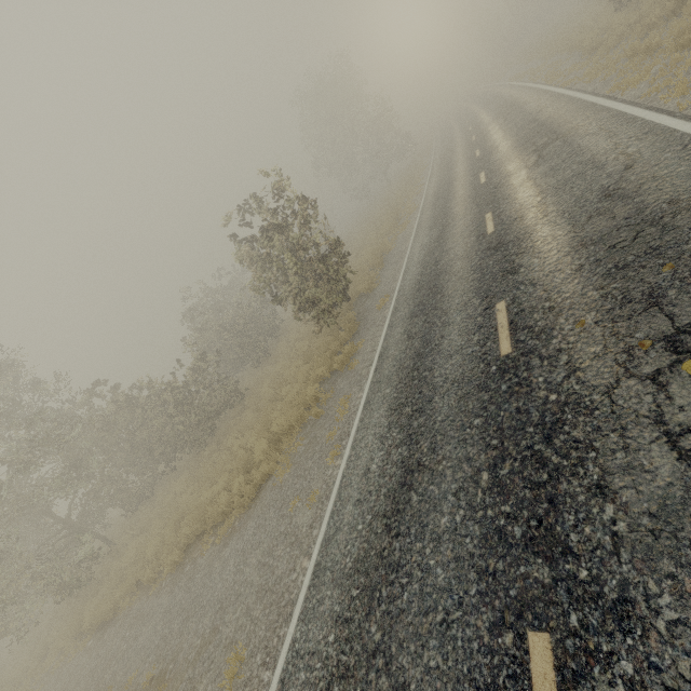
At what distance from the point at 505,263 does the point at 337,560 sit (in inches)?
252

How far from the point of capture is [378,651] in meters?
3.67

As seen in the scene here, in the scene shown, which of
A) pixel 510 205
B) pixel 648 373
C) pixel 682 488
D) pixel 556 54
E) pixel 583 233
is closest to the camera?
pixel 682 488

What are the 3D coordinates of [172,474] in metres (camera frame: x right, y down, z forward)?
(-9.54, 7.10, 19.02)

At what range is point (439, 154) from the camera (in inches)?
1085

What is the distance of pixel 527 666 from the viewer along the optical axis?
8.78 ft

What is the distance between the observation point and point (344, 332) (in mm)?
12867

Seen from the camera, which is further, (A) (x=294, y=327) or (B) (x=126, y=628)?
(A) (x=294, y=327)

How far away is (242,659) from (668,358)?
714 cm

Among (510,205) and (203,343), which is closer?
(510,205)

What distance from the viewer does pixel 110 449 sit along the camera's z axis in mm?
18781

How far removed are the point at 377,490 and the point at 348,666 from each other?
6.99 ft

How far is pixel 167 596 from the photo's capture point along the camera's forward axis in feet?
32.0

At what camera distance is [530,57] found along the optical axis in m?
25.7

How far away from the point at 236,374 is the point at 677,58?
2715cm

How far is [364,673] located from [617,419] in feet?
12.1

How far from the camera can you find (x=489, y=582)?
3.29 m

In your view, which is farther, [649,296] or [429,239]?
[429,239]

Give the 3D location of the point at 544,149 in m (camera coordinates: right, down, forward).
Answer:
(6.00, -5.90, 10.40)

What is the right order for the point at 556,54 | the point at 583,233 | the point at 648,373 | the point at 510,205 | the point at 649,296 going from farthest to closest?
the point at 556,54 > the point at 510,205 > the point at 583,233 > the point at 649,296 > the point at 648,373

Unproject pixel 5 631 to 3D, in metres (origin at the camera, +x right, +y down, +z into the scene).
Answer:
(-14.24, 11.97, 14.48)

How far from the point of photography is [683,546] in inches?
98.3

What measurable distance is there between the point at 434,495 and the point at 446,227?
10348mm
